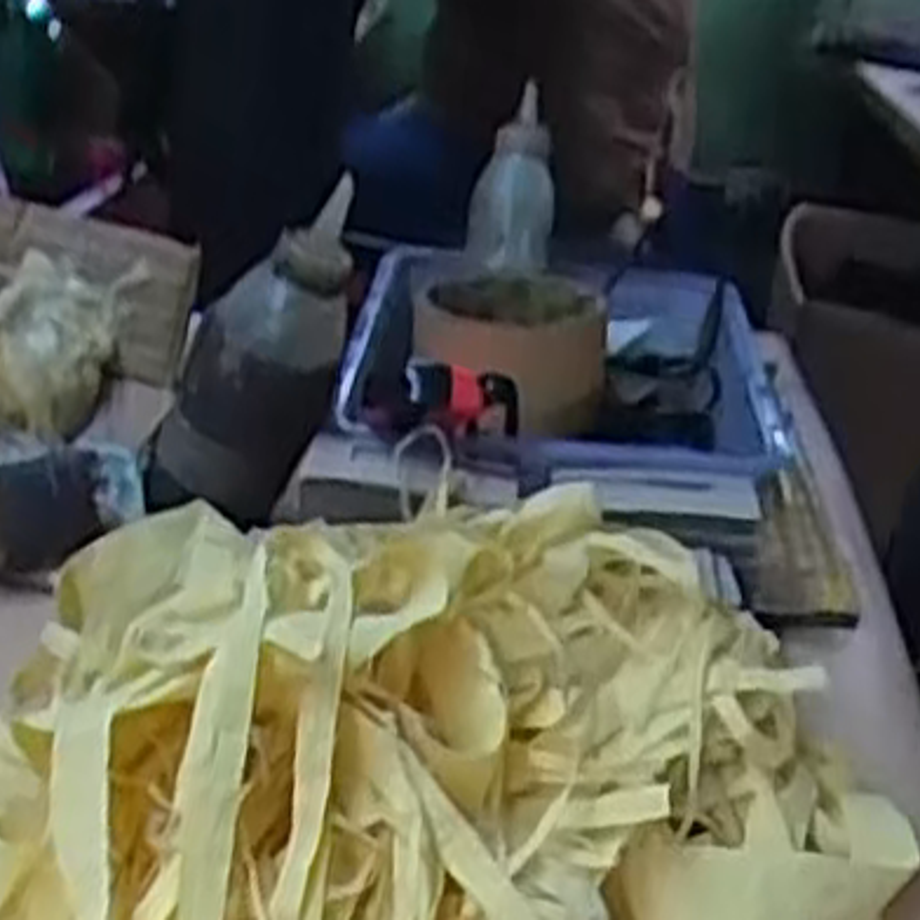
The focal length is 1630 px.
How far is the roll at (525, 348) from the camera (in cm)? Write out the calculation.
Endpoints: (412, 354), (606, 354)
True span ≈ 8.6 cm
Span in pixels = 606 - 412 = 194 px
Depth = focal length × true span / span in pixels = 1630 × 8.6 / 194 = 72.3 cm
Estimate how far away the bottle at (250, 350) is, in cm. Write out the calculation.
Endpoints: (346, 173), (221, 512)
True span ≈ 12.8 cm
Span in pixels = √((346 - 221)² + (512 - 173)²) = 361 px
Depth = focal length × true span / span in pixels = 1630 × 12.8 / 361 = 57.8 cm
